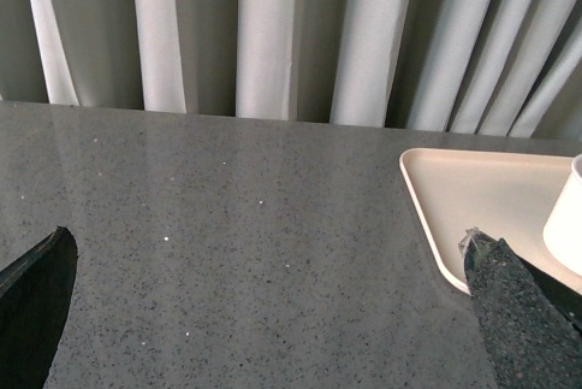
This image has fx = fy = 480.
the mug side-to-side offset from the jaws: Right: 29 cm.
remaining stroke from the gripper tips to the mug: 23 cm.
